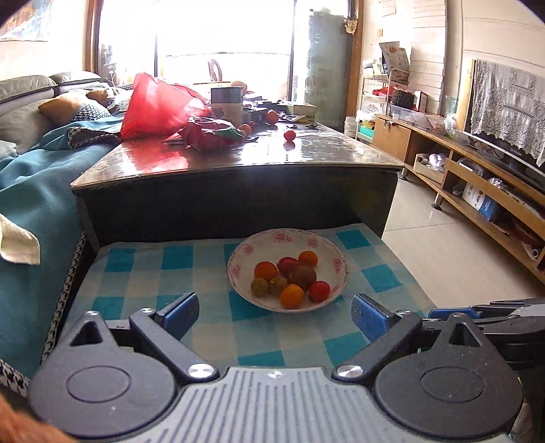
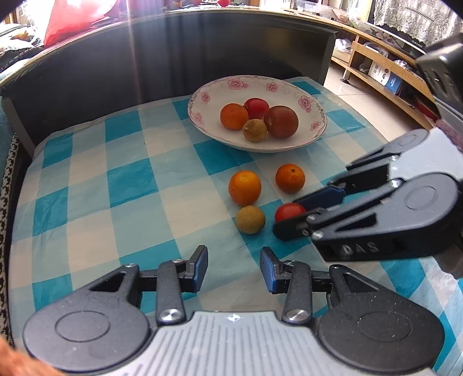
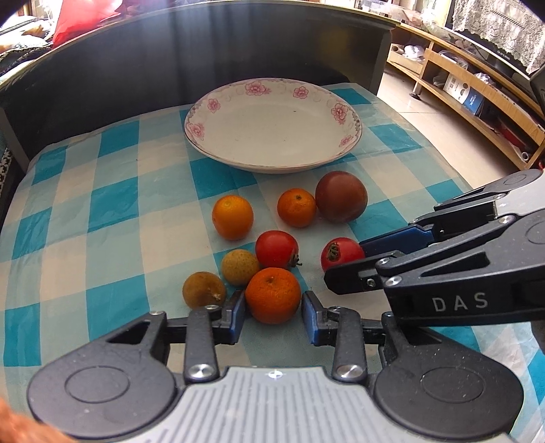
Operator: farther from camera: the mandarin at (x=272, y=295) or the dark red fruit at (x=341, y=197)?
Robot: the dark red fruit
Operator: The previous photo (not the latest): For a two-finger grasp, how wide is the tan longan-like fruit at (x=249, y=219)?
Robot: 27 mm
